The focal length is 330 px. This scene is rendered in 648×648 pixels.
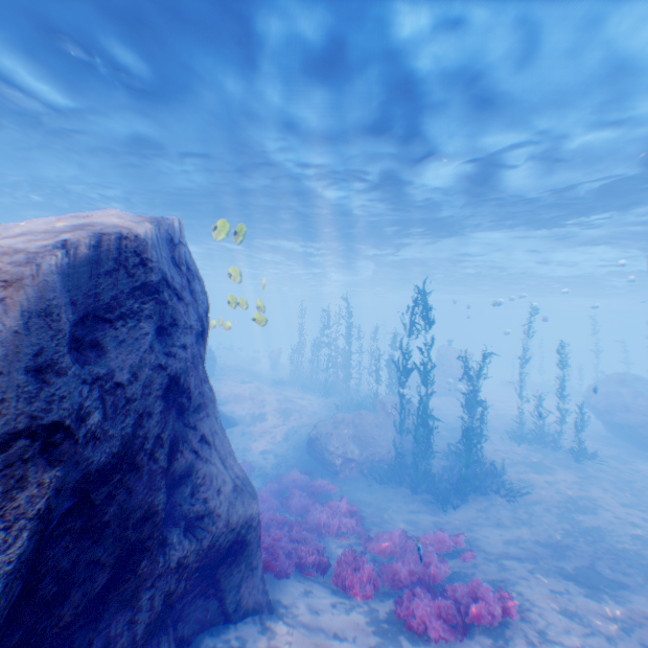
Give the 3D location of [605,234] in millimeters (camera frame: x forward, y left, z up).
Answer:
(21984, -18333, 5808)

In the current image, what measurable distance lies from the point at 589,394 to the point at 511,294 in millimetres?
31843

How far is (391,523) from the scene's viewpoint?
38.6 feet

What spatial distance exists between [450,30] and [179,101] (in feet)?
28.6

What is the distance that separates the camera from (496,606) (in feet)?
20.7

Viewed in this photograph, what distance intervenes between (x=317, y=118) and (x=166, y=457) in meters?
11.9

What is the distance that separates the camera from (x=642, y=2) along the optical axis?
7.29 m

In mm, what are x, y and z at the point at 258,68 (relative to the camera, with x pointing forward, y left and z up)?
(9774, 1912, 7457)

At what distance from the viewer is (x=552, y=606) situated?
6967 mm

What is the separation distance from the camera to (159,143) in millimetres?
14280

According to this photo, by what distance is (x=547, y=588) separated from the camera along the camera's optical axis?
760cm

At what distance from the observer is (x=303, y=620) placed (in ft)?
19.4

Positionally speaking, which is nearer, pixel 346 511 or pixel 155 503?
pixel 155 503

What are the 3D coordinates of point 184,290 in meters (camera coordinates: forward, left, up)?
(5.48, 2.30, 0.56)

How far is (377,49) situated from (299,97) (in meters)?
3.00

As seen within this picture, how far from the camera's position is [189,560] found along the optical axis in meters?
4.32

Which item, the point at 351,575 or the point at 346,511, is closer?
the point at 351,575

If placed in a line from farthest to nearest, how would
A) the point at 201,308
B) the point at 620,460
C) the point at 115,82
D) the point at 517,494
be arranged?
the point at 620,460, the point at 517,494, the point at 115,82, the point at 201,308

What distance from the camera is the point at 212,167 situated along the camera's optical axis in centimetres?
1616

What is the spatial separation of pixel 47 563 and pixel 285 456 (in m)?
15.8

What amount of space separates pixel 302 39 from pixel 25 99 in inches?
418

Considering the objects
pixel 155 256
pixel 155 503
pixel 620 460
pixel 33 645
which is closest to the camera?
pixel 33 645
